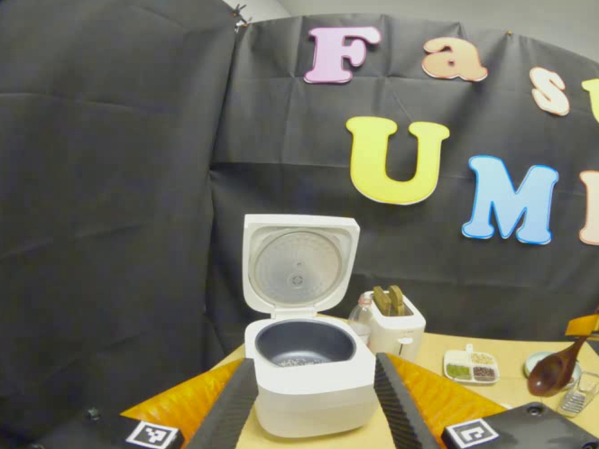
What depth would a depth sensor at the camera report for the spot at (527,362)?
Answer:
around 55.1 centimeters
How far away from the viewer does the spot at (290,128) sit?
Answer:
around 103.4 centimeters
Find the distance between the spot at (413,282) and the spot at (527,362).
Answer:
around 52.2 centimeters
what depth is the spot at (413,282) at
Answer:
around 94.1 centimeters
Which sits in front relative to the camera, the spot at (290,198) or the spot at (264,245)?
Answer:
the spot at (264,245)
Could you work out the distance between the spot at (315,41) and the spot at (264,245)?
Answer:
around 101.8 centimeters
